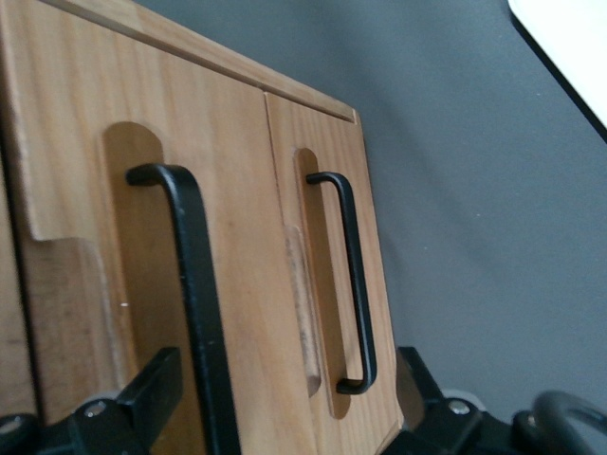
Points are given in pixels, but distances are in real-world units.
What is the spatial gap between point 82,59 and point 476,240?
323mm

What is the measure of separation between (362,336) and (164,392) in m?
0.187

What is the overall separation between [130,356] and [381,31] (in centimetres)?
36.4

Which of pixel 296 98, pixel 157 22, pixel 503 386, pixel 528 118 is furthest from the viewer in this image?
pixel 503 386

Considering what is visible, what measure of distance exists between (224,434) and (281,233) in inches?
5.16

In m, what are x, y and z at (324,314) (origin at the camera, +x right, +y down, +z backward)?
(0.013, 0.063, -0.269)

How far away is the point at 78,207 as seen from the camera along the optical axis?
13.2 centimetres

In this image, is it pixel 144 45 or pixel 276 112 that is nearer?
pixel 144 45

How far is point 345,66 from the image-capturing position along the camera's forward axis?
389 millimetres

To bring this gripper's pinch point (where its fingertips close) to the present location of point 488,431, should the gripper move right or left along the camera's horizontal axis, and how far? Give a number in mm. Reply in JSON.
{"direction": "right", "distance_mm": 55}

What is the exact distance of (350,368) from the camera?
0.292m

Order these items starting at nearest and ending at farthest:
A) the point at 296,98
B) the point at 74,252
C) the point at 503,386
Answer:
the point at 74,252 < the point at 296,98 < the point at 503,386

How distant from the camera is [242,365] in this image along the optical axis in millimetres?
191

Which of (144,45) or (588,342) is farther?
(588,342)

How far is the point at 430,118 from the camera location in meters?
0.349

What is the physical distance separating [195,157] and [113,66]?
2.05 inches

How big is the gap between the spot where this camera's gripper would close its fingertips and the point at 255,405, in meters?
0.060

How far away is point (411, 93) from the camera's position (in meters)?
0.356

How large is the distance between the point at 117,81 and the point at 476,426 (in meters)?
0.177

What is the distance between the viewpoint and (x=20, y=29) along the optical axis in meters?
0.125

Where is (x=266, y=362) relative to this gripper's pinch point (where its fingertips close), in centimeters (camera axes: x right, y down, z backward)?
(-1.4, 2.4, -5.4)

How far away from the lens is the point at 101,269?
0.136 m

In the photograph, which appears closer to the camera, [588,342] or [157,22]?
[157,22]

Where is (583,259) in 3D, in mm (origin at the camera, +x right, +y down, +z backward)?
(225, 25, -295)

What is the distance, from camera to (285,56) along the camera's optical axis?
0.428 metres

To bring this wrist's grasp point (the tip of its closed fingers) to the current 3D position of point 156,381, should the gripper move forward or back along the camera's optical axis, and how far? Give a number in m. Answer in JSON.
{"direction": "back", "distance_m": 0.037}

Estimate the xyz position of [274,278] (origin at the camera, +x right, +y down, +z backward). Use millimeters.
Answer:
(-21, 31, -227)
